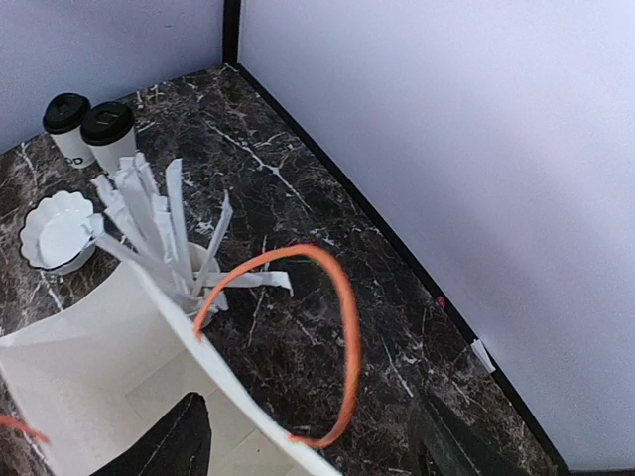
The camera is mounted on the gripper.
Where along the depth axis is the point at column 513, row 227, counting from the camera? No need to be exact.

Its depth is about 38 centimeters.

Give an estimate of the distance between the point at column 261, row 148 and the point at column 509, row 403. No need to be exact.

I get 62 centimeters.

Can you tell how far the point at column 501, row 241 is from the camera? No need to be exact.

40 centimeters from the camera.

